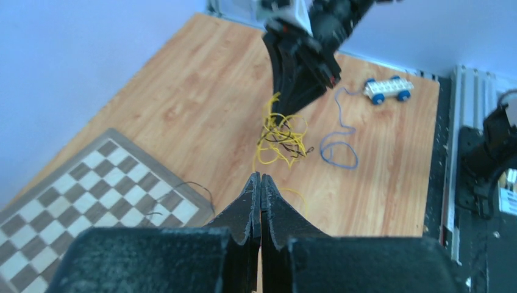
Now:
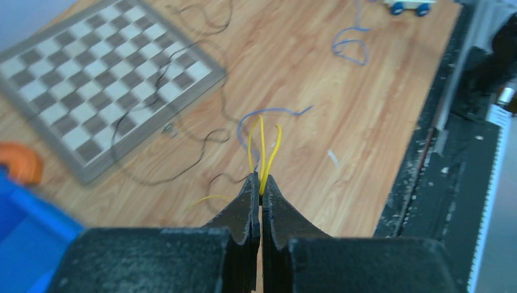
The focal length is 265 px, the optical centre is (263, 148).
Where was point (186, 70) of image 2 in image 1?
[171, 213]
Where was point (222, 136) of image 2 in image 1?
hidden
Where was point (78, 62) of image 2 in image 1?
[64, 220]
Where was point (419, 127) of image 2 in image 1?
[427, 228]
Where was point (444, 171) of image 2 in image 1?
[468, 283]
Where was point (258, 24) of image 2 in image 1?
[242, 140]
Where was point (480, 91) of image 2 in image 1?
[482, 178]
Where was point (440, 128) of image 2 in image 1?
[450, 227]
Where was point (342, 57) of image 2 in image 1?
[331, 163]
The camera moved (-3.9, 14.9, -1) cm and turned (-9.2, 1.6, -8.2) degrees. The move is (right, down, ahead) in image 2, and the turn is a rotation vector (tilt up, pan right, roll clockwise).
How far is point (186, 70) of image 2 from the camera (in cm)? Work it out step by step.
Same point in image 1: (171, 213)
Lens distortion: small
Corrected for the turn = (171, 213) rotated by (9.2, -1.6, 8.2) degrees = (160, 156)
Shift in y = 156 − 70 = 86 px
Pixels from centre = 156 − 148 = 8 px
Depth = (focal length × move down − pixels from centre × move ahead) / shift = (265 × 14.9 − 8 × (-1)) / 86 = (3948.5 − (-8)) / 86 = 3956.5 / 86 = 46.0 cm
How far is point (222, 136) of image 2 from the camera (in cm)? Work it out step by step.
Same point in image 1: hidden, so can't triangulate
Estimated depth ≈ 45.2 cm
